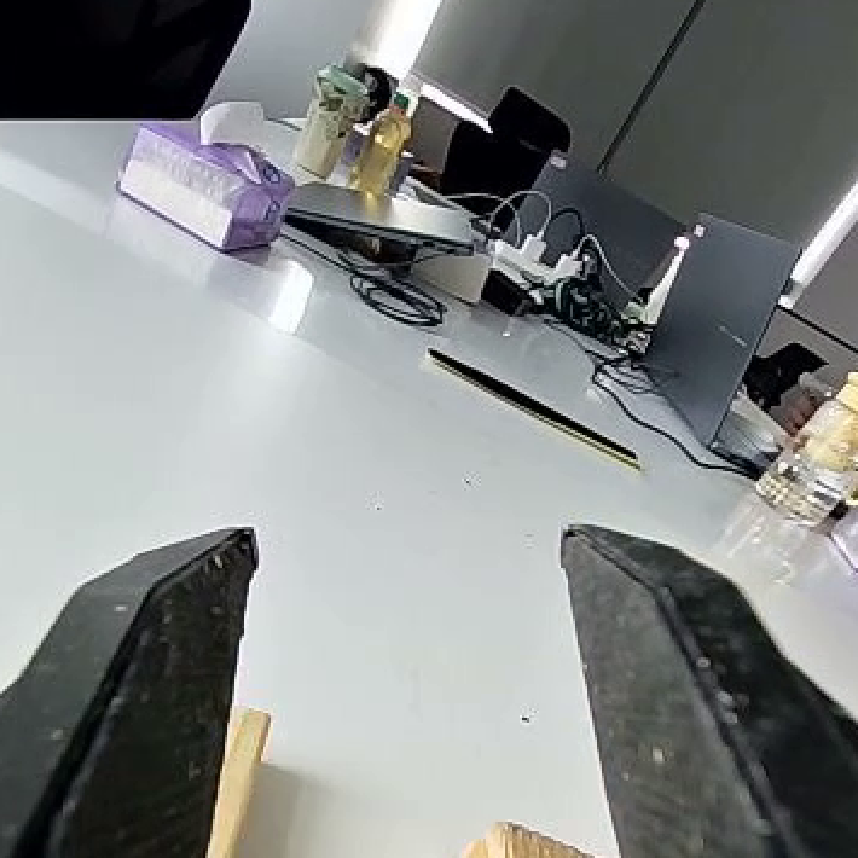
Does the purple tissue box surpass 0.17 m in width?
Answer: No.
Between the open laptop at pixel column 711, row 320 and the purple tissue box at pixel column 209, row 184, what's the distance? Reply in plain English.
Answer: ~0.65 m
